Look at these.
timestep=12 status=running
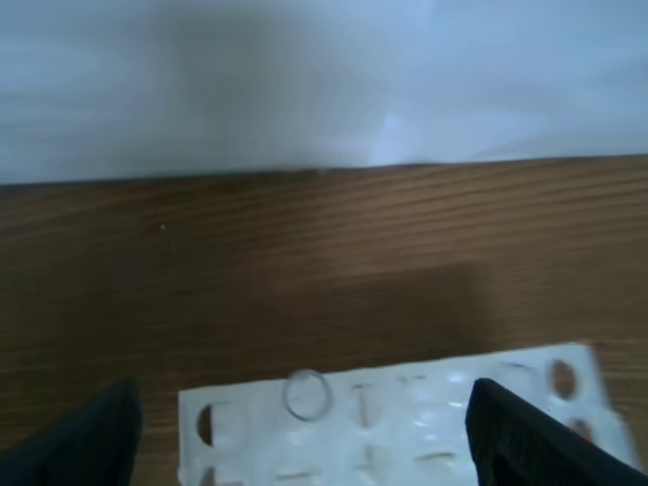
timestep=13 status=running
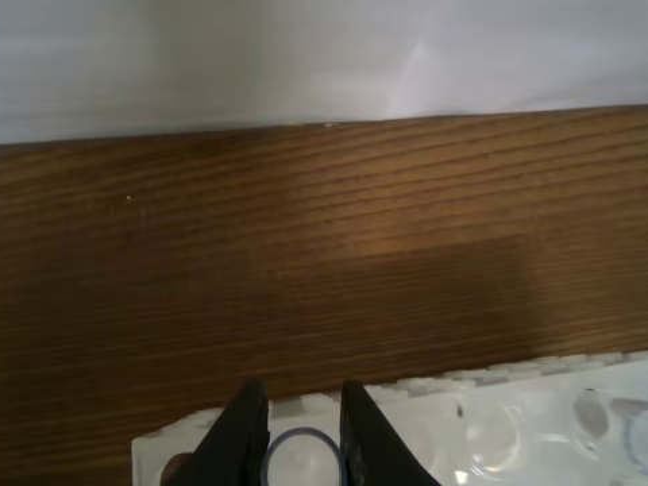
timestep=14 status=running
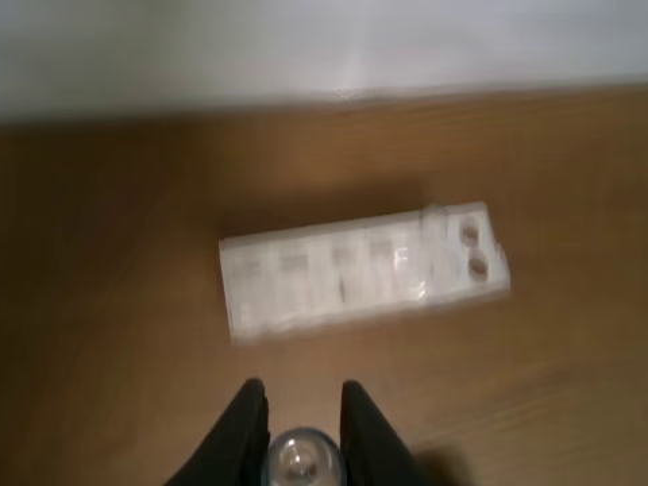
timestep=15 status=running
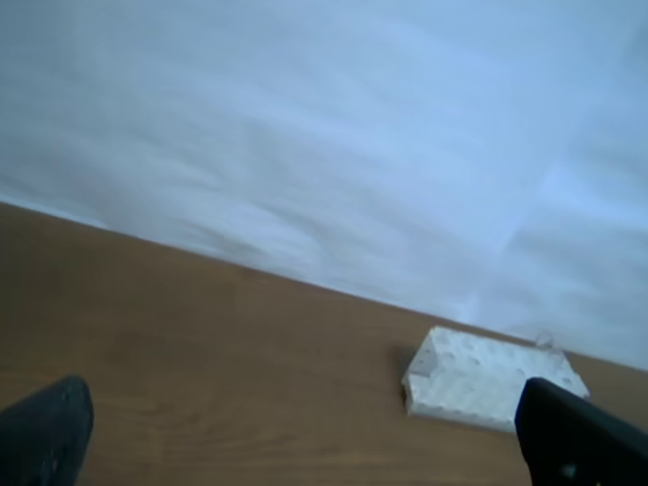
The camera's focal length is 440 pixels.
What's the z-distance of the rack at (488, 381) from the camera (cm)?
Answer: 49.1 cm
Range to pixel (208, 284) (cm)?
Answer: 60.7 cm
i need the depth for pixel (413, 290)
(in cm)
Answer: 66.9 cm
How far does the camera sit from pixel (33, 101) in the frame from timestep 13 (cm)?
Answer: 20.8 cm
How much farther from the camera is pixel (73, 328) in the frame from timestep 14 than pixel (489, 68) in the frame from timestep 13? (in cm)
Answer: 9.5 cm
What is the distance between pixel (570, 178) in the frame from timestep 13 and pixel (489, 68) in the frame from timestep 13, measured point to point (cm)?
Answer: 8.4 cm
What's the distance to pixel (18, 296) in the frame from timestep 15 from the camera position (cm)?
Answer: 48.8 cm
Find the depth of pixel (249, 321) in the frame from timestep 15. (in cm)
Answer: 56.7 cm
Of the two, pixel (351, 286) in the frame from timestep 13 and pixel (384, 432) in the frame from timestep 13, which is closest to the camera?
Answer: Pixel (384, 432) in the frame from timestep 13
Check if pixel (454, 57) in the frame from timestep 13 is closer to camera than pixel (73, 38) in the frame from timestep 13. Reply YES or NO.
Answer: NO
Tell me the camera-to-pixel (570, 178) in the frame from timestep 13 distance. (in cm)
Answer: 26.0 cm
